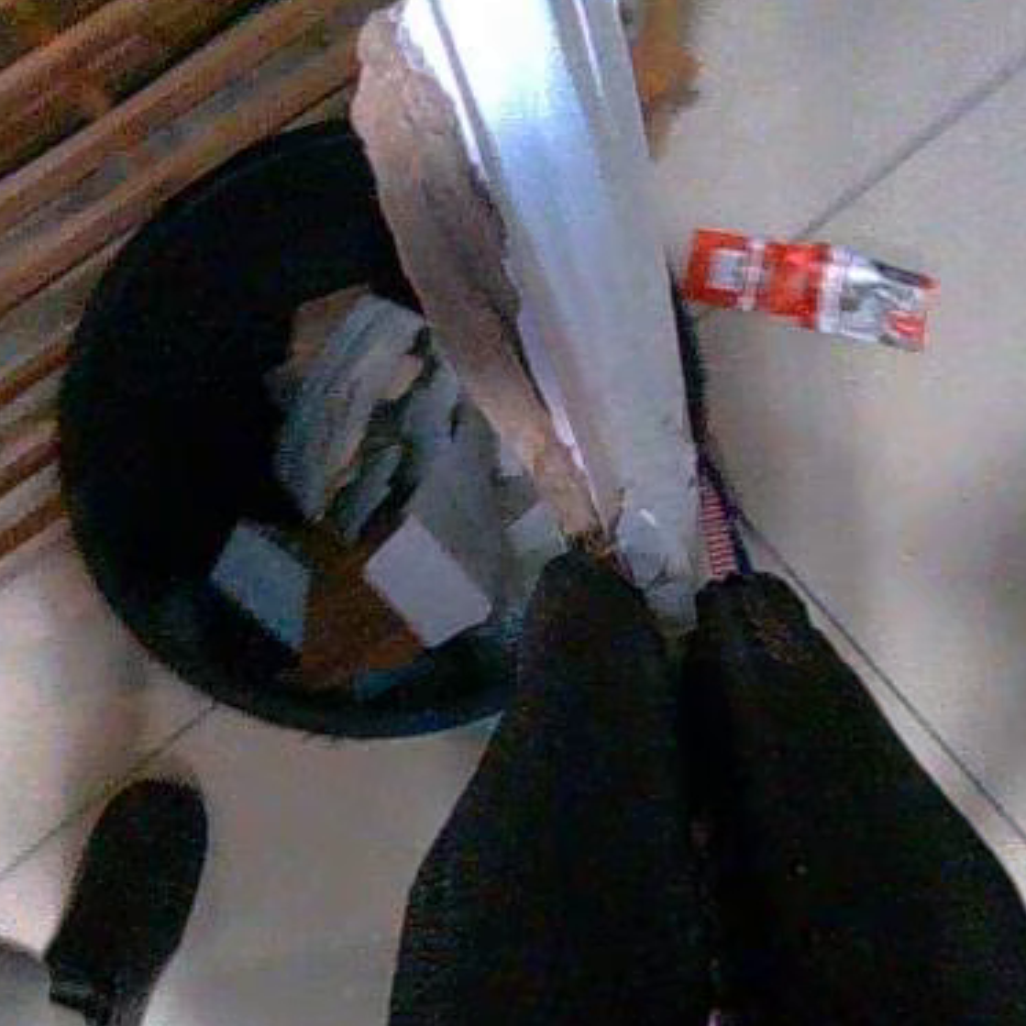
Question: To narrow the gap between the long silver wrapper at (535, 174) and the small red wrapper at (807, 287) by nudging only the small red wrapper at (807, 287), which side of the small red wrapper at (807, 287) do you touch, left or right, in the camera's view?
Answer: Right.

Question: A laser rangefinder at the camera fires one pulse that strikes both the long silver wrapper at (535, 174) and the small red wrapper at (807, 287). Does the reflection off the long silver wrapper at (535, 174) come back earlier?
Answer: Yes.

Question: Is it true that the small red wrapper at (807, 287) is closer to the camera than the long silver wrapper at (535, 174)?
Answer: No.

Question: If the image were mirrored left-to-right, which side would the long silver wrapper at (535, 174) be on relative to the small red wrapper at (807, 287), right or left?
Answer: Right.

